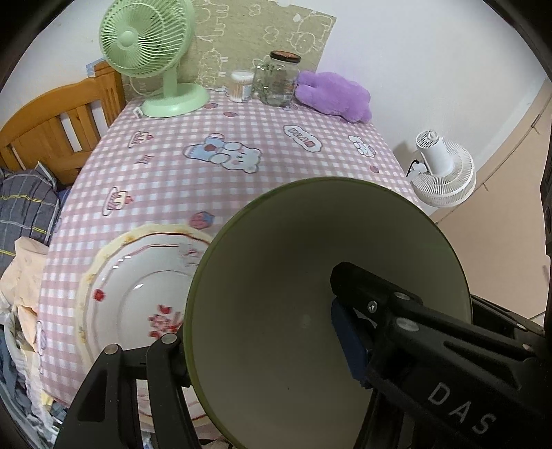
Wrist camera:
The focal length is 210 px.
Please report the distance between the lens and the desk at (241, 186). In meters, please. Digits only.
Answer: 0.306
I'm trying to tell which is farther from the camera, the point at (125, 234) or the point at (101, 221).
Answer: point at (101, 221)
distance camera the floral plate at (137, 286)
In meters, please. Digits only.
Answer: 0.183
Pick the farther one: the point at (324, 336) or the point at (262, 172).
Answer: point at (262, 172)
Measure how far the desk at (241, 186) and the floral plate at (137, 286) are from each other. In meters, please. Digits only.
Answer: 0.200
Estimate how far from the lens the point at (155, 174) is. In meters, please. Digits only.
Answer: 0.285
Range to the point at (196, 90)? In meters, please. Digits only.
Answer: 0.397
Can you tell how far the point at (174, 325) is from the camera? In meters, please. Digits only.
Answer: 0.179
